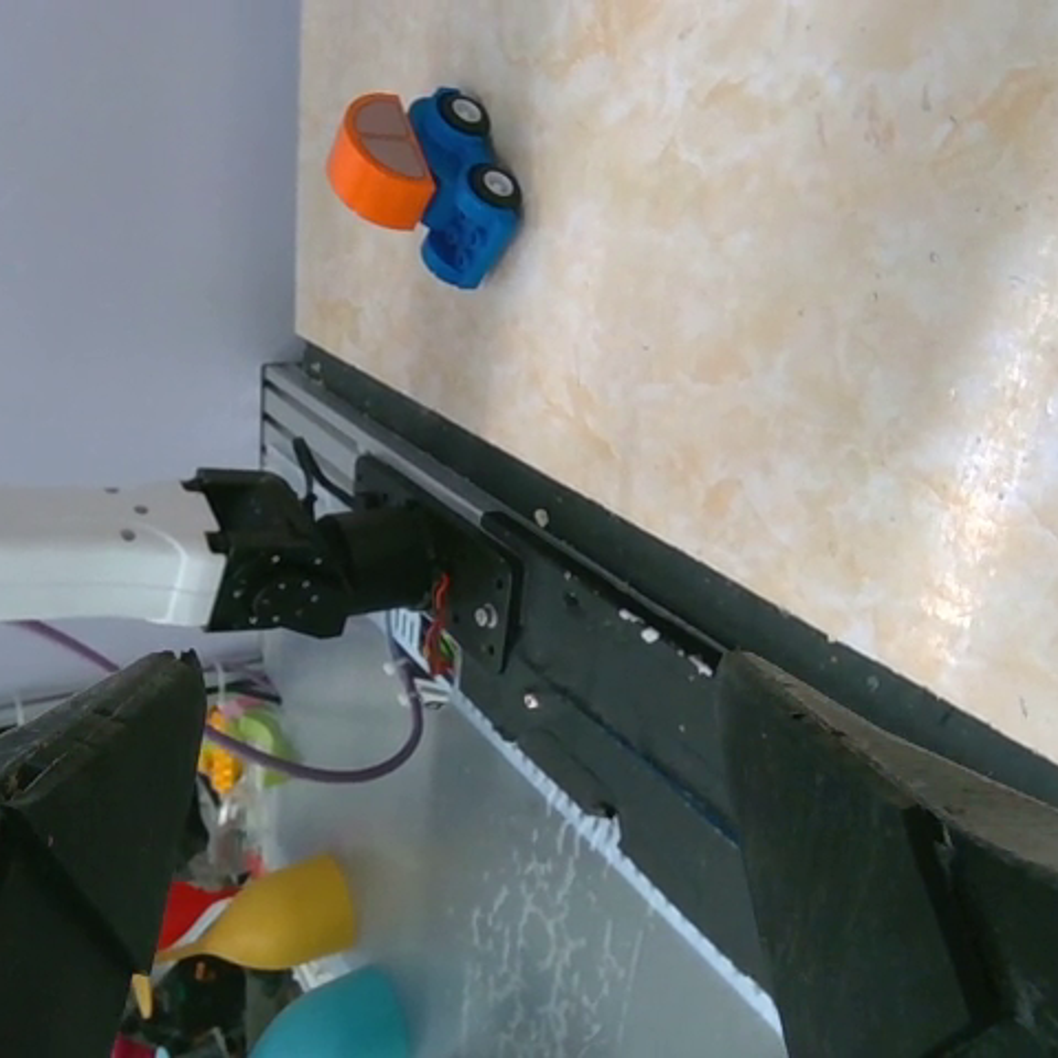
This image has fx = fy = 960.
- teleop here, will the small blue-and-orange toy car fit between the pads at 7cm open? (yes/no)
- no
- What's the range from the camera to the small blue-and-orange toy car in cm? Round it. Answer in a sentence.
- The camera is separated from the small blue-and-orange toy car by 46cm.
